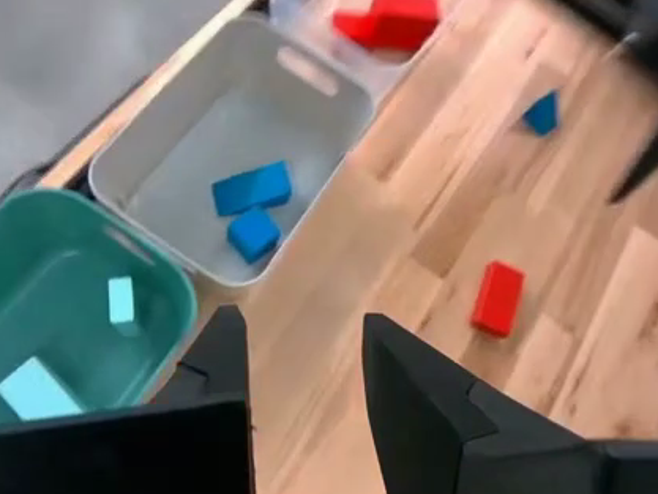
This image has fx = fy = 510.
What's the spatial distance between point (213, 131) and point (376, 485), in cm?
I'd say 31.7 cm.

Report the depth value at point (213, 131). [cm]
44.3 cm.

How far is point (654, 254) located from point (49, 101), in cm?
The distance is about 139.5 cm.

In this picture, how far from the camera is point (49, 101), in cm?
Maybe 132.2 cm.

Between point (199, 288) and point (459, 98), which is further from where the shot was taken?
Point (459, 98) is the farther one.

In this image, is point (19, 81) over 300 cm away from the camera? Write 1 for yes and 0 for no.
0

